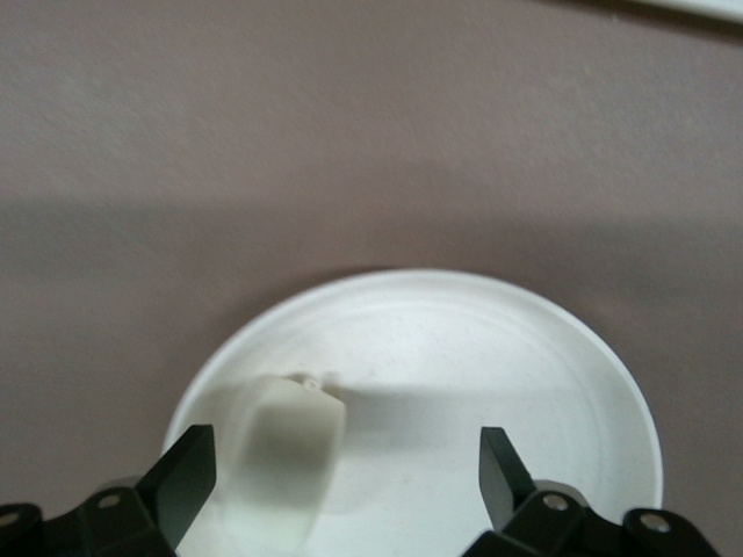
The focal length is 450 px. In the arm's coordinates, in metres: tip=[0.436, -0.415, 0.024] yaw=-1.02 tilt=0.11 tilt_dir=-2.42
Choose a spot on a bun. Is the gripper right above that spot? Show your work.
Bun: at (290, 435)
Going straight down, the gripper lands at: (348, 435)
Offset right in the image ≈ -0.022 m
Offset up in the image ≈ 0.005 m
Image right, in the arm's axes = (cos(yaw), sin(yaw)) = (cos(-1.02), sin(-1.02)) = (0.523, -0.852)
Image up, in the arm's axes = (-sin(yaw), cos(yaw)) = (0.852, 0.523)
Move = offset right × image right + offset up × image up = -0.022 × (0.523, -0.852) + 0.005 × (0.852, 0.523) = (-0.007, 0.021) m
Goal = tip + move = (0.436, -0.415) + (-0.007, 0.021) = (0.429, -0.394) m
Distance to move = √((-0.007)² + 0.021²) = 0.022 m
Lined up (within 0.02 m)? 0.022 ≥ 0.02, so no
